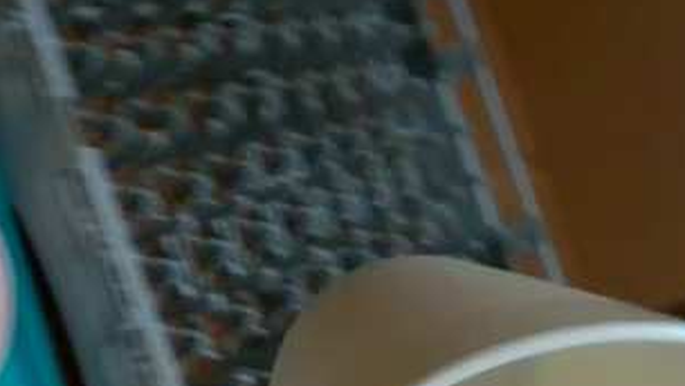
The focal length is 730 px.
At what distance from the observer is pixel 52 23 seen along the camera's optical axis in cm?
49.4

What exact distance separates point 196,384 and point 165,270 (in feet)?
0.278

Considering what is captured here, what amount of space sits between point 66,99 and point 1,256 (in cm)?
10.7

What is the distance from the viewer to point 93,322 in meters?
0.410

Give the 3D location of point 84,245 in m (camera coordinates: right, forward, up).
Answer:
(-0.147, 0.401, -0.030)

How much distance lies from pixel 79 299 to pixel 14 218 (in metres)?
0.069

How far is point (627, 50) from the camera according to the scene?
0.977 metres

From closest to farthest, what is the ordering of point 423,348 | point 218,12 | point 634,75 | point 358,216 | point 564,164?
point 423,348, point 218,12, point 358,216, point 634,75, point 564,164

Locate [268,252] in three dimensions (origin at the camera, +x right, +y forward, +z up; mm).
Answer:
(-62, 591, -49)

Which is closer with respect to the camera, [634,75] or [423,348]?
[423,348]

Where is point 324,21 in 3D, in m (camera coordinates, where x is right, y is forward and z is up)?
(-0.020, 0.715, 0.163)

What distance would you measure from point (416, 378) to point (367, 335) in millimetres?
29

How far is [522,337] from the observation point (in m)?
0.076

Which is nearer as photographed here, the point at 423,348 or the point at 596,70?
the point at 423,348

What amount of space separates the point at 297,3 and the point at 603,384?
614 millimetres

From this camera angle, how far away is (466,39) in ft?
2.513

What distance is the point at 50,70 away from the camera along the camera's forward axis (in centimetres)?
38.7

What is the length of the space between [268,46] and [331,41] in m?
0.083

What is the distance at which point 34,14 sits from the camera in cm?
38.9

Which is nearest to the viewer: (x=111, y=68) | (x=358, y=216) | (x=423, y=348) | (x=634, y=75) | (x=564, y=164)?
(x=423, y=348)

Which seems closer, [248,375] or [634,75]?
[248,375]

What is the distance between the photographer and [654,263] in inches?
39.58

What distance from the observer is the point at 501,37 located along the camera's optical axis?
1057mm
